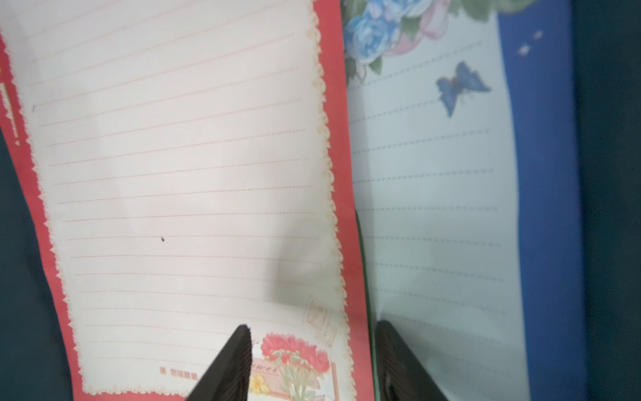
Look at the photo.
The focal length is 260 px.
Prompt: Now find how far the point at column 278, row 296 is from the point at column 63, row 353.
1) 0.139m 2) 0.064m
Response: 1)

Prompt: Now find how far the point at column 220, row 295 is from the point at column 174, row 255.
1) 0.027m 2) 0.108m 3) 0.054m
Response: 1)

Prompt: Now find how far the point at column 410, row 99 is from the point at column 449, row 212.
1) 0.015m 2) 0.031m
Response: 2)

Prompt: Is the point at column 80, row 179 further away from the camera than the point at column 449, row 212?
1) No 2) Yes
Response: 2)

Prompt: From this vantage point, how far off is the point at column 63, row 353?
1) 0.084m 2) 0.143m 3) 0.241m
Response: 2)

Prompt: I want to know how far the point at column 278, row 296 is from the camera.
1) 0.050m 2) 0.107m
Response: 2)

Prompt: In this picture, how far from the camera is the point at column 410, row 99?
1) 0.071m 2) 0.037m
Response: 1)

Prompt: Camera-to-point at column 174, row 255 range?
1) 0.116m 2) 0.079m
Response: 1)

